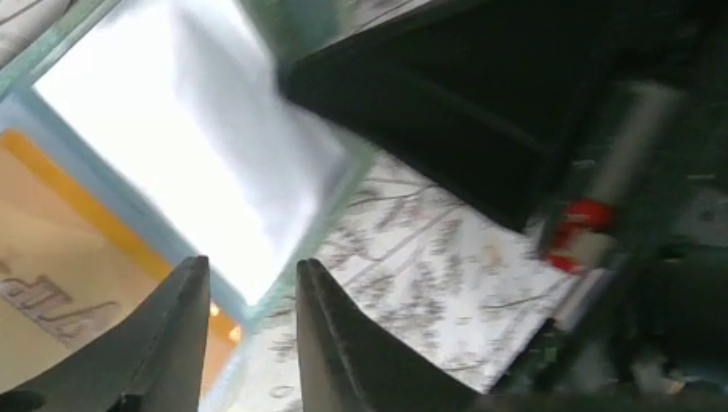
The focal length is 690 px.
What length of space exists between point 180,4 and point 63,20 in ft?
0.115

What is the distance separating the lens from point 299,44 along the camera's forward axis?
8.60 inches

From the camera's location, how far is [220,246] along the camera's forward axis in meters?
0.201

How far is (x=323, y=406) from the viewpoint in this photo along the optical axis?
9.4cm

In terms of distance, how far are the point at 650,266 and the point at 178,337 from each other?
0.293m

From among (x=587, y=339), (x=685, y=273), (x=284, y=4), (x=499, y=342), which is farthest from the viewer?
(x=685, y=273)

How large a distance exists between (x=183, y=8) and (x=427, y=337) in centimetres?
14.7

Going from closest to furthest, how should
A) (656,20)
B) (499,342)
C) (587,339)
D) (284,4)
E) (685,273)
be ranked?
1. (656,20)
2. (284,4)
3. (499,342)
4. (587,339)
5. (685,273)

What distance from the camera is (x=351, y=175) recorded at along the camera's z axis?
0.235m

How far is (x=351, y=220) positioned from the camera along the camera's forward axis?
0.771 feet

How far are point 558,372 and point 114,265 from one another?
0.659ft

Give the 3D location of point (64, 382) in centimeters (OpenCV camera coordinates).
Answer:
(-3.5, 2.1, 7.7)

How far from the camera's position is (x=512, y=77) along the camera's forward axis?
6.75 inches

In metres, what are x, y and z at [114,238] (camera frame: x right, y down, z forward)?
(-0.067, 0.009, 0.179)

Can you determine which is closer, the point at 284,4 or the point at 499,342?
the point at 284,4

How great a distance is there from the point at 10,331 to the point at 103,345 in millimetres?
89

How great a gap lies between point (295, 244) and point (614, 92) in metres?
0.108

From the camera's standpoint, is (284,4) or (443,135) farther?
(284,4)

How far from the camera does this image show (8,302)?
0.161 meters

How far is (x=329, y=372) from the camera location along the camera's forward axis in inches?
3.50

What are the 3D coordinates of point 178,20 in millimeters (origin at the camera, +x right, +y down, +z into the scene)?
(-53, -53, 190)

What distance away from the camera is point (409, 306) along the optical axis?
25.5cm

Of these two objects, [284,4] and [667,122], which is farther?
[284,4]
